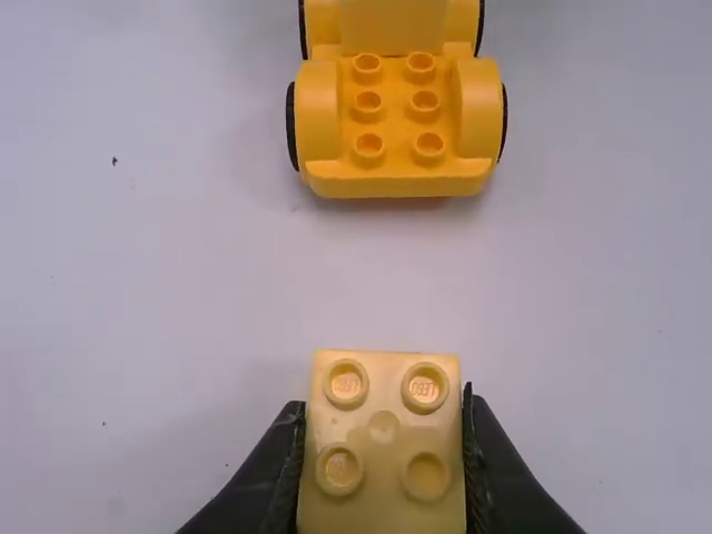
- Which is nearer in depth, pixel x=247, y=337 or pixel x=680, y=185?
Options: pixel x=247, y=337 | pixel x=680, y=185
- pixel x=247, y=337
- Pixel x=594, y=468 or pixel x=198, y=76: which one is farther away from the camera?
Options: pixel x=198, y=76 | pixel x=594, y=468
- pixel x=198, y=76
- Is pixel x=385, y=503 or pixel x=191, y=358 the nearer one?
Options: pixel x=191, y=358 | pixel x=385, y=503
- pixel x=385, y=503
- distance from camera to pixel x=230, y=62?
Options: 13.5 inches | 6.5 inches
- 6.5 inches
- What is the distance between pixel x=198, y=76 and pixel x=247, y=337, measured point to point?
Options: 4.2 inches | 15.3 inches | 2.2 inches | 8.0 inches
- 4.2 inches
